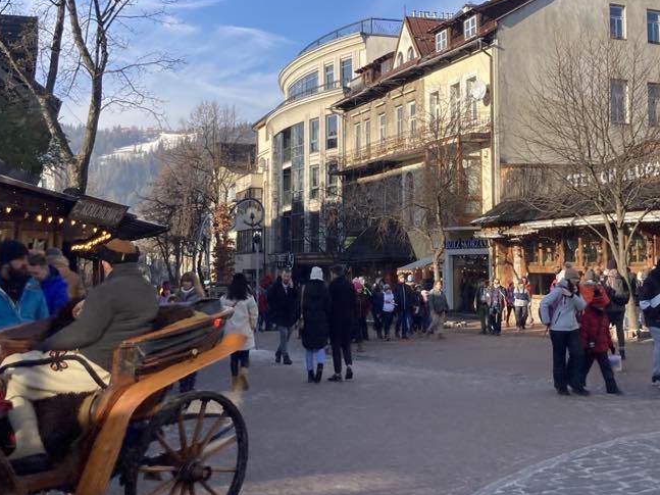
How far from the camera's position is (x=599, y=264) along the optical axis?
88.3 ft

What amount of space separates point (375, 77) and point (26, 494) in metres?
41.7

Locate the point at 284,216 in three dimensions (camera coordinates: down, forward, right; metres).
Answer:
(-2.10, 59.11, -3.05)

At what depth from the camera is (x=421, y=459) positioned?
7882 millimetres

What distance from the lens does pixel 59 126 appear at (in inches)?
802

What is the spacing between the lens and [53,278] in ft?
31.2

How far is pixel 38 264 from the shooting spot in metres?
8.35

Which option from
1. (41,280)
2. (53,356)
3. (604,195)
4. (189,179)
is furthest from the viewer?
(189,179)

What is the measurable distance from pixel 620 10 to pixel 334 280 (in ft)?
82.0

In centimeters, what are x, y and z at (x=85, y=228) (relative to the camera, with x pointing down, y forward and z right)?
(-44, 1935, -526)

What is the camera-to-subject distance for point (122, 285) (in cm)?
555

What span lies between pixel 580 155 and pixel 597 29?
12.8 metres

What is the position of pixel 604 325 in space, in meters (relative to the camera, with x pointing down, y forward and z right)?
(1.06, 11.54, 3.73)

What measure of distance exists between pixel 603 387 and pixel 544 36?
23437 mm

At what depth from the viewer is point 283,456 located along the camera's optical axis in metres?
8.21

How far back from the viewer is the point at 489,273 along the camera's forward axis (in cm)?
3291

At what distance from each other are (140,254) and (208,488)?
1638 millimetres

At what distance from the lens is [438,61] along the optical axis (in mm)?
36186

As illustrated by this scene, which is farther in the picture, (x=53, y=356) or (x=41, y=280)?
(x=41, y=280)

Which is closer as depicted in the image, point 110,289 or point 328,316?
point 110,289

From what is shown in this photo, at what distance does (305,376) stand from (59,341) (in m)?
9.89

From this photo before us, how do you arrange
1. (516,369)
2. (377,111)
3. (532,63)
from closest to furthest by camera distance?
(516,369) < (532,63) < (377,111)

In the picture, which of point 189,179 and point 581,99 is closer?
point 581,99
